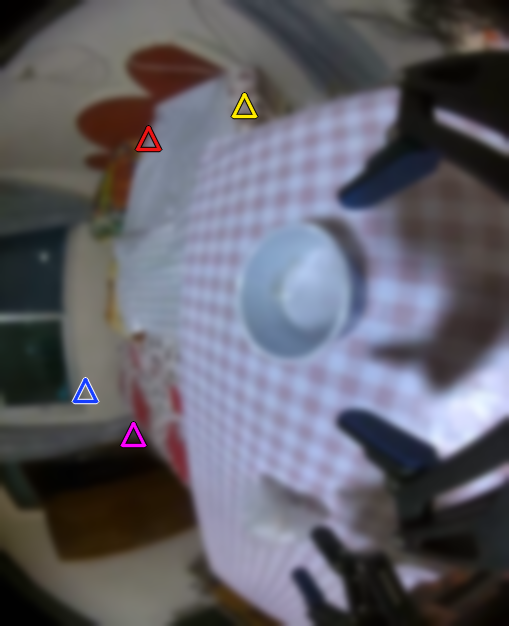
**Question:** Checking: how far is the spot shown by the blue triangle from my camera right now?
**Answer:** Estimated at 1.540 meters.

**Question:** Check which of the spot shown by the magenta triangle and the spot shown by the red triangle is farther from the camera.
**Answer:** The spot shown by the magenta triangle is more distant.

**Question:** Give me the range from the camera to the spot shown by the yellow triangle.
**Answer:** Somewhere near 0.593 meters.

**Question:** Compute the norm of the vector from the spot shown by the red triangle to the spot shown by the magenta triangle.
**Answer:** Roughly 2.297 meters in a straight line.

